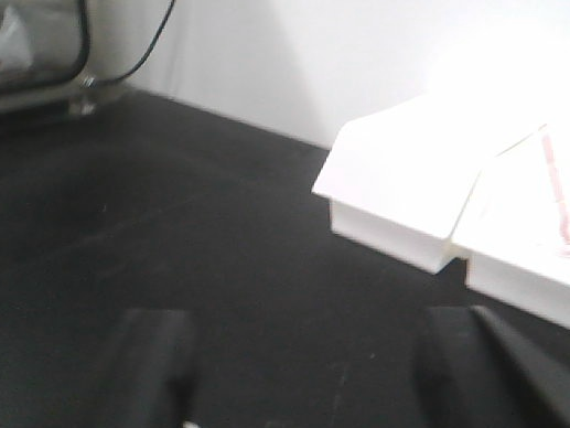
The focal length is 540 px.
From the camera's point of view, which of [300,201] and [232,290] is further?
[300,201]

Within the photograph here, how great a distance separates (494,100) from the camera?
0.654 m

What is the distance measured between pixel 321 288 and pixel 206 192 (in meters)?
0.248

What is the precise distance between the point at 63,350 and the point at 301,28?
576mm

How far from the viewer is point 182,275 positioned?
0.525 metres

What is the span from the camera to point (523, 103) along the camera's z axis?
24.88 inches

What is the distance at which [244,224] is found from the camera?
0.618 meters

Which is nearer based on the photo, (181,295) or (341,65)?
(181,295)

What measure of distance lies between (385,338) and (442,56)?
0.397 m

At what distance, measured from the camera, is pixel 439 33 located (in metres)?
0.674

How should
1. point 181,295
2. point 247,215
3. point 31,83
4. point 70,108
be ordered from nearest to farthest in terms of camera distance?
1. point 181,295
2. point 247,215
3. point 31,83
4. point 70,108

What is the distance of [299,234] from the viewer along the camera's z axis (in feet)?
1.966

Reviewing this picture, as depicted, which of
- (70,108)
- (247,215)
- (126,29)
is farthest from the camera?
(126,29)

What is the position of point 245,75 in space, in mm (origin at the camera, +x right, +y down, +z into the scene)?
(-67, -235, 926)

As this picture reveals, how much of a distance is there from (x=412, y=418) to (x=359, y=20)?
21.63 inches

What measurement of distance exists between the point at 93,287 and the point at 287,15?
0.519 metres

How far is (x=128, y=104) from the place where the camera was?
3.384ft

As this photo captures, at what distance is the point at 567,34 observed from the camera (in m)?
0.578

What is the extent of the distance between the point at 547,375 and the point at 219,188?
0.639 m

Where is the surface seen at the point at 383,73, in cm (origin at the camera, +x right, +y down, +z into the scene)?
(13.5, -19.4, 74.5)

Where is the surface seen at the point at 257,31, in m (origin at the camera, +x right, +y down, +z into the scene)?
(-0.044, -0.294, 0.878)

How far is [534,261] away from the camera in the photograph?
17.57 inches
